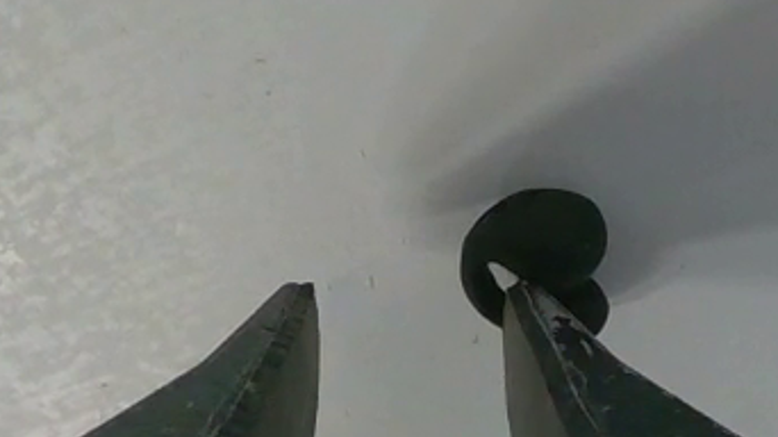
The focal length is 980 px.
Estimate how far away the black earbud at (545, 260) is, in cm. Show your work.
Physical span ≈ 2.2 cm
Opposite edges: (460, 260), (601, 260)
Span in pixels = 601 - 460 = 141 px
Depth = focal length · physical span / span in pixels = 980 · 2.2 / 141 = 15.3 cm
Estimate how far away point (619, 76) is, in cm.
13.9
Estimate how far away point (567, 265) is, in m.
0.154
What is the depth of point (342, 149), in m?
0.154
